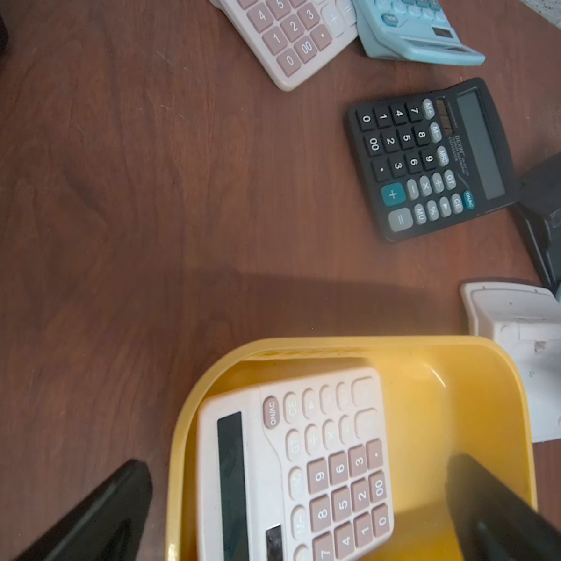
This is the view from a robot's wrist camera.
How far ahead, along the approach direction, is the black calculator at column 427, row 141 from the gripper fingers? 24.7 cm more.
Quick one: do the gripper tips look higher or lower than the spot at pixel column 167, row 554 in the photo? In the photo, the gripper tips appear higher than the spot at pixel column 167, row 554.
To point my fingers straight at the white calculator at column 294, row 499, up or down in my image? Down, toward the white calculator at column 294, row 499.
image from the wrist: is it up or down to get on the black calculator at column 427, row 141 Go up to aim at the black calculator at column 427, row 141.
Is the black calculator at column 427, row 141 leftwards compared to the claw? no
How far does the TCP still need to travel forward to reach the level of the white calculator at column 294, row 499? It's 4.9 cm.
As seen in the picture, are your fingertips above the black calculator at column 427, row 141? No.
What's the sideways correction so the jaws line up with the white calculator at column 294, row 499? Approximately 0.4 cm to the left.
